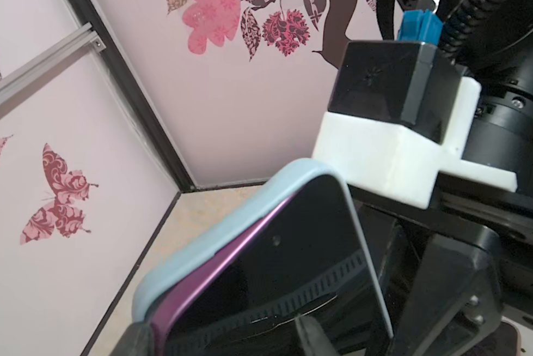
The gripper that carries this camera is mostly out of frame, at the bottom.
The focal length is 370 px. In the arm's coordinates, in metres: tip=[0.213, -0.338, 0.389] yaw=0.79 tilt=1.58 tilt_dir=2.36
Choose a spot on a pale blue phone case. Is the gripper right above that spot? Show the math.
Pale blue phone case: pixel (219, 240)
Going straight down, the gripper lands at: (216, 343)
Offset right in the image ≈ 0.009 m
Offset up in the image ≈ 0.016 m
Image right, in the arm's axes = (cos(yaw), sin(yaw)) = (cos(0.79), sin(0.79)) = (0.704, 0.710)
Image up, in the arm's axes = (-sin(yaw), cos(yaw)) = (-0.710, 0.704)
Move = offset right × image right + offset up × image up = 0.009 × (0.704, 0.710) + 0.016 × (-0.710, 0.704) = (-0.005, 0.018) m
Target = tip + move = (0.213, -0.338) + (-0.005, 0.018) = (0.208, -0.320) m
Length of the move = √((-0.005)² + 0.018²) = 0.019 m
Lined up (within 0.02 m)? 0.019 < 0.02, so yes
